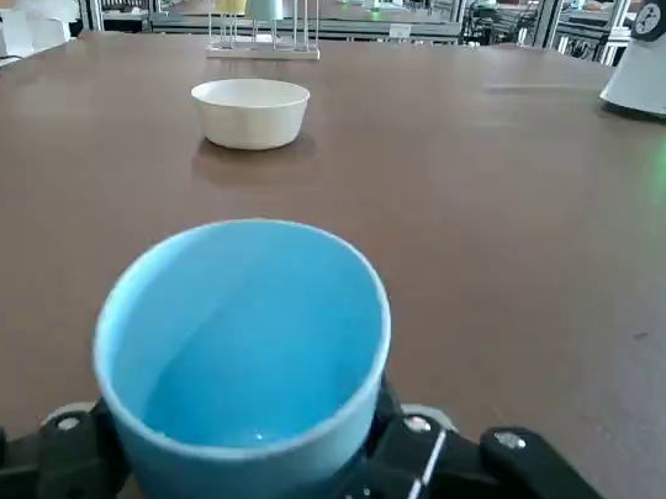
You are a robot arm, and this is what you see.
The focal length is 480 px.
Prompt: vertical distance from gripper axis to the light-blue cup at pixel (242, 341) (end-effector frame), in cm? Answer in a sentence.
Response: You need 1.0cm up.

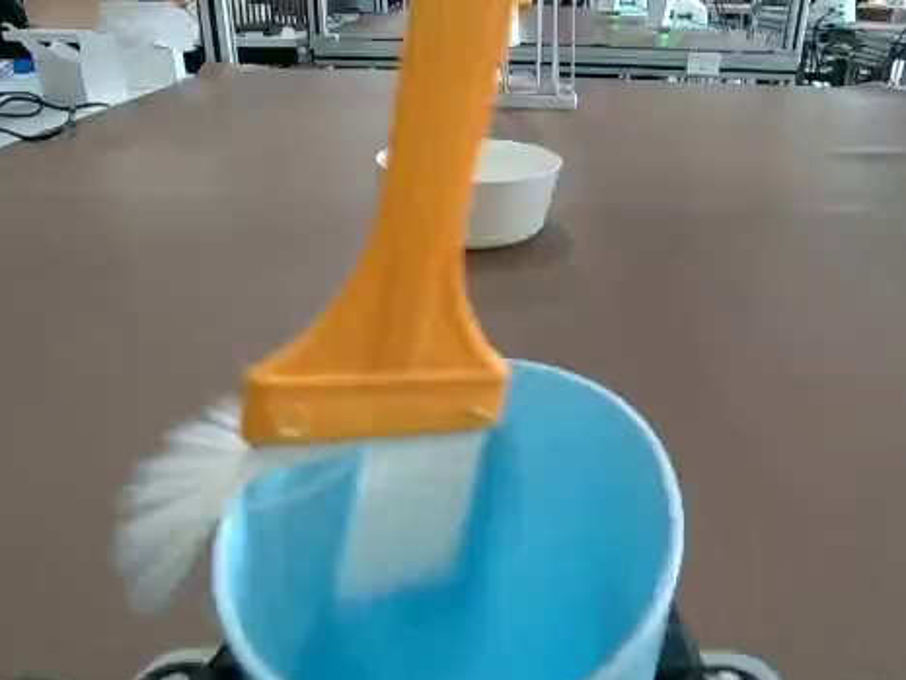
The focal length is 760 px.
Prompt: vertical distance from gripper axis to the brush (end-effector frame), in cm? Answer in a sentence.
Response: You need 5.2cm up.

